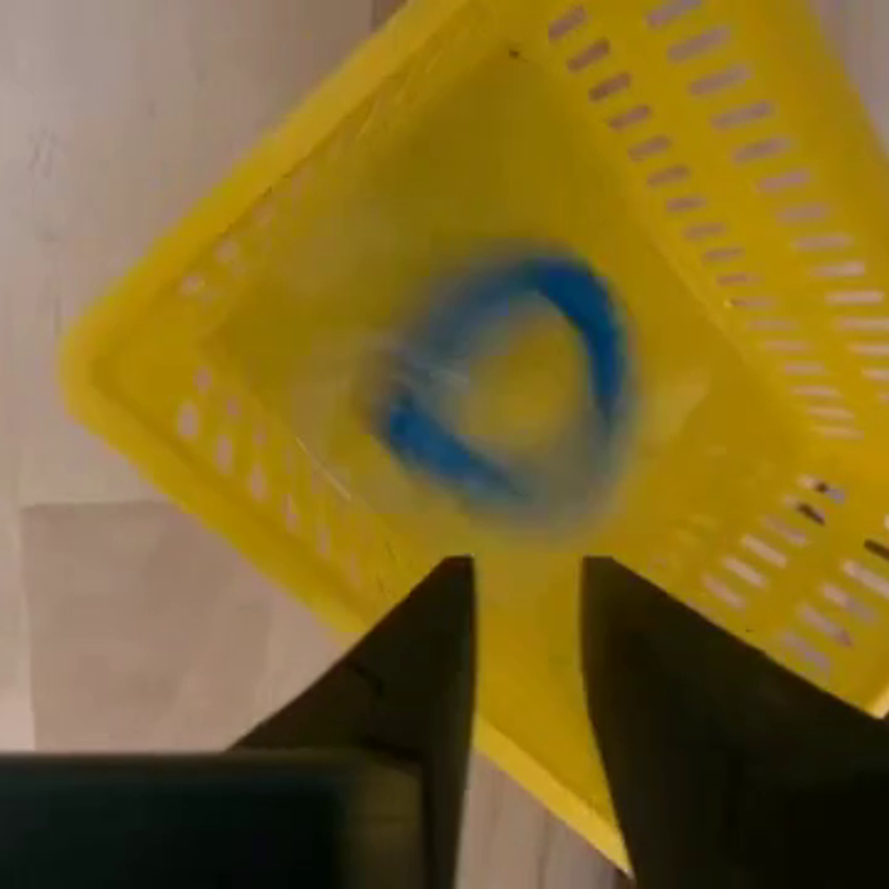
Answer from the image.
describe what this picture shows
Dark gripper jaws are over a yellow plastic basket with a blurry blue ring-shaped object in it, on a light wood-look surface.

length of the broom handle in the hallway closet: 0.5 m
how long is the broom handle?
The broom handle is 0.5 m long.

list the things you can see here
A yellow plastic basket, a blurry blue ring-shaped object, dark gripper jaws and a light wood-look surface.

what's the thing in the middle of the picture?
It's a blurry blue ring-shaped object, though I can't tell exactly what it is.

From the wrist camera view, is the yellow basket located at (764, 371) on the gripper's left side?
no

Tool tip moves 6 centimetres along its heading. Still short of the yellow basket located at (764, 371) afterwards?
yes

